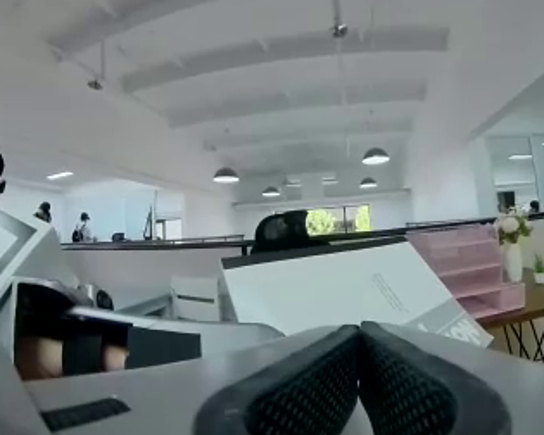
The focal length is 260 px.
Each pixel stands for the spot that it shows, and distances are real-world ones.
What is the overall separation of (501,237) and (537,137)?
399.8 centimetres

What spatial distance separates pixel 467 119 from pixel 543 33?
1.787m

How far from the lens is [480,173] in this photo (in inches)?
115.84

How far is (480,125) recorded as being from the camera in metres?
2.338

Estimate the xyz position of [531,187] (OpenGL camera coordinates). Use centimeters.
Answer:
(410.5, 42.3, -282.5)

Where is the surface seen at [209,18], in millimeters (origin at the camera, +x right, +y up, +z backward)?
(-954, 2477, -2925)

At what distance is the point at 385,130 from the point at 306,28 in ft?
10.900

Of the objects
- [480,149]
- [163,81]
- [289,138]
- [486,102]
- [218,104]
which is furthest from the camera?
[289,138]

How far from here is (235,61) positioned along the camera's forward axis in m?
3.744

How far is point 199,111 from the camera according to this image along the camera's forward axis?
208.38 inches

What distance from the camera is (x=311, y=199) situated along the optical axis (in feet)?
20.929

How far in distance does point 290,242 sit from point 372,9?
3.140m

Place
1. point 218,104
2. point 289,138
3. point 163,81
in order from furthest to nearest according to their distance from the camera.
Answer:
point 289,138, point 218,104, point 163,81

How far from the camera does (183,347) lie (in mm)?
117

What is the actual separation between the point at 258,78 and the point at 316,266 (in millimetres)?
4671

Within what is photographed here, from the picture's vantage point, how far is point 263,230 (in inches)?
52.84

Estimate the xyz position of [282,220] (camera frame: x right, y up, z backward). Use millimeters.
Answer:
(47, -13, -1266)

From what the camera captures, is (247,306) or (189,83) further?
(189,83)

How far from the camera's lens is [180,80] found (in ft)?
13.947

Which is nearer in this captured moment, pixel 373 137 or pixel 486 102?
pixel 486 102

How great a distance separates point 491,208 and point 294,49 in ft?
12.505

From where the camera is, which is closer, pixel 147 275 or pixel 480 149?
pixel 147 275

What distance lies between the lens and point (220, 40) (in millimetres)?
3394
